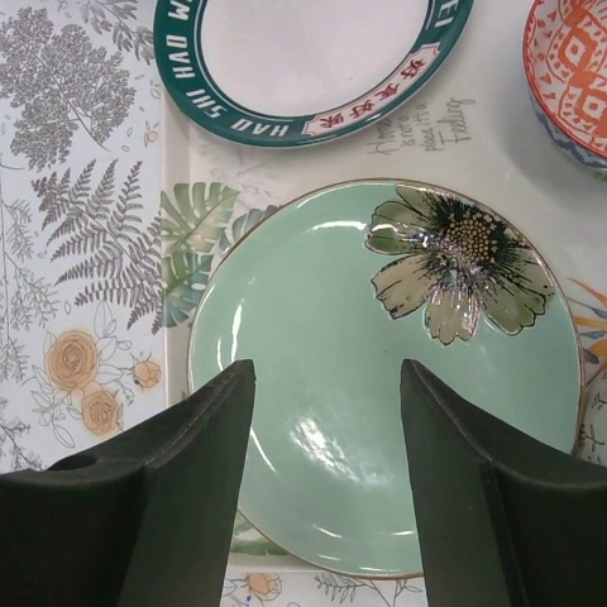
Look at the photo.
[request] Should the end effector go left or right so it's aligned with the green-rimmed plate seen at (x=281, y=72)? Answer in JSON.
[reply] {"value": "left"}
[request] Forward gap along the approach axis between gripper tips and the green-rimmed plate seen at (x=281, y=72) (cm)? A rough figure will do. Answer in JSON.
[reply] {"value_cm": 23}
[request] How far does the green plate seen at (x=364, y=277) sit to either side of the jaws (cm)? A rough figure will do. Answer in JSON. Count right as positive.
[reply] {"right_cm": 2}
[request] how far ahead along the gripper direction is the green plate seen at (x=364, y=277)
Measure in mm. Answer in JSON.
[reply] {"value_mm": 105}
